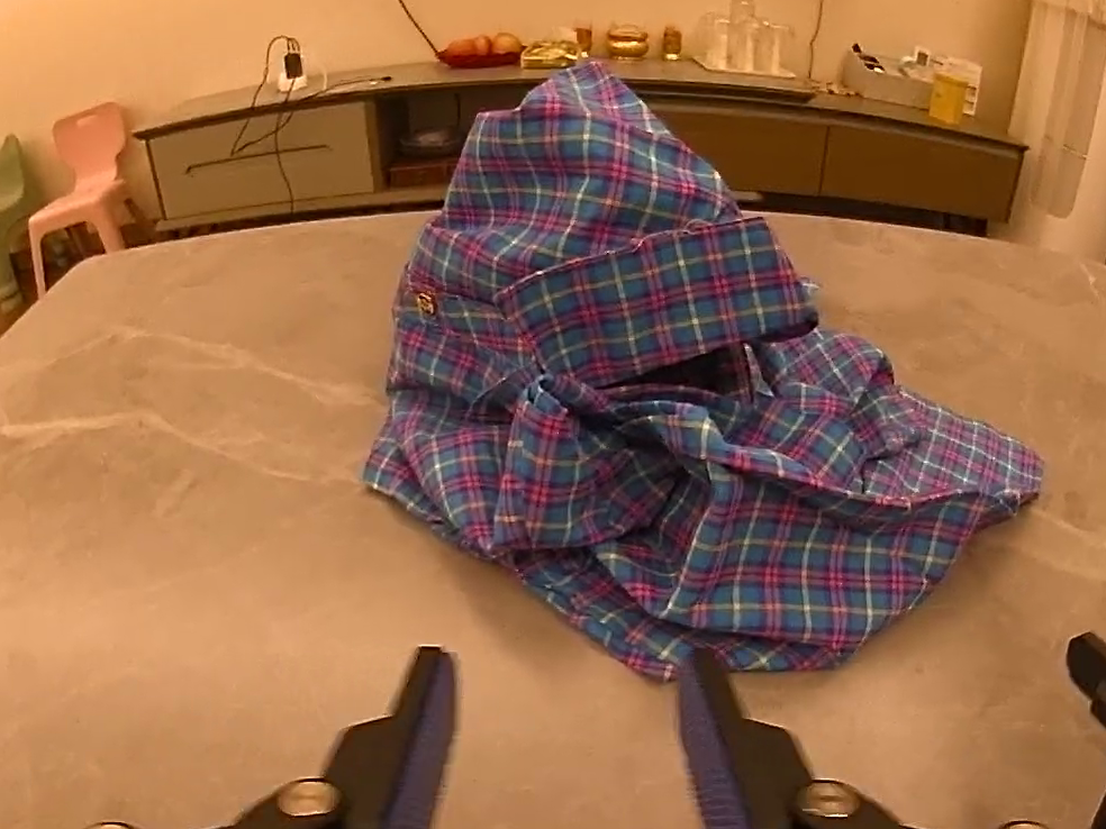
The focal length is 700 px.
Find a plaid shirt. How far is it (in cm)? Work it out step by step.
Location: (627, 415)
Opposite edges: (515, 573), (791, 267)
Size in pixels = √((791 - 515)² + (573 - 267)²) = 412 px
Real size ≈ 19.4 cm
Distance = focal length · real size / size in pixels = 700 · 19.4 / 412 = 33.0 cm
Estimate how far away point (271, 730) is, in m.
0.29
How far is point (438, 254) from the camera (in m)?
0.34
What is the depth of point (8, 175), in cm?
152.2
